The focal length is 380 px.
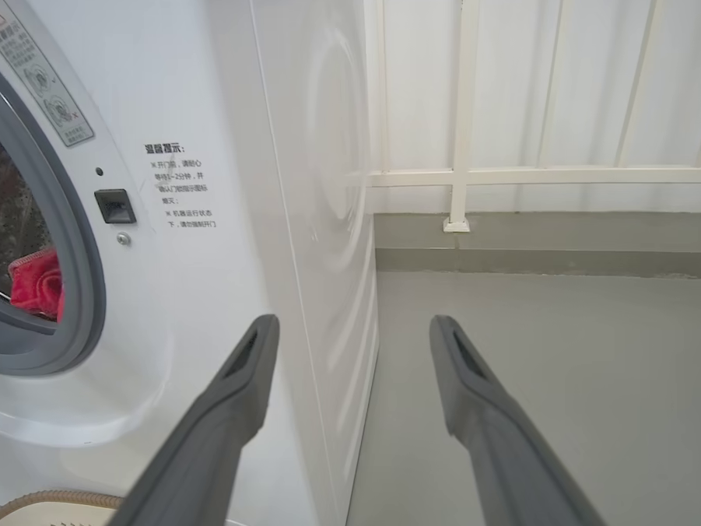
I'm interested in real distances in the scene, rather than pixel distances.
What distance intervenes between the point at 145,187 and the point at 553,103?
1108 millimetres

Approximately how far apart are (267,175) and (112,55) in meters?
0.093

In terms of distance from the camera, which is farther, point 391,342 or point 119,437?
point 391,342

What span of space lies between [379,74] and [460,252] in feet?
1.874

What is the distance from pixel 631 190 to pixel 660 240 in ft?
0.728

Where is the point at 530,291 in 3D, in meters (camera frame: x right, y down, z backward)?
(0.463, 0.075, -0.993)

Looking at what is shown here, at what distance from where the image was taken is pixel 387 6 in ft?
3.641

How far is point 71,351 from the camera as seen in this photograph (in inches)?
12.67

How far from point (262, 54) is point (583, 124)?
1.183 m

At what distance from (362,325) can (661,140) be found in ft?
3.486

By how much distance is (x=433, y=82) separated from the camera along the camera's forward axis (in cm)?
116.0

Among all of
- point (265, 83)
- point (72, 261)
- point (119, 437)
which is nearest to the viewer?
point (265, 83)

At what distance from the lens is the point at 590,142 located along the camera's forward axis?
1139 millimetres

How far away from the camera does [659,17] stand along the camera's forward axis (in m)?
0.864

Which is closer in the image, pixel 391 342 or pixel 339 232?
pixel 339 232

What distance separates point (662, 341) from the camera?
0.781 metres

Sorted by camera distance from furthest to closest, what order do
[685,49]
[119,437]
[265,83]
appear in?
[685,49]
[119,437]
[265,83]

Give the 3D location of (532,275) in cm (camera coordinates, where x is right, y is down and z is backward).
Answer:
(50.1, 3.5, -106.4)

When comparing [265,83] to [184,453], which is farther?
[265,83]

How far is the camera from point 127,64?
18.5 centimetres

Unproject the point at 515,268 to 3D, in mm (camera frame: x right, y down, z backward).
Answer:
(455, 18, -1068)

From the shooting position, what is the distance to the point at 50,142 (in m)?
0.236

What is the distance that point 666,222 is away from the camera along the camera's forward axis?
3.698 feet
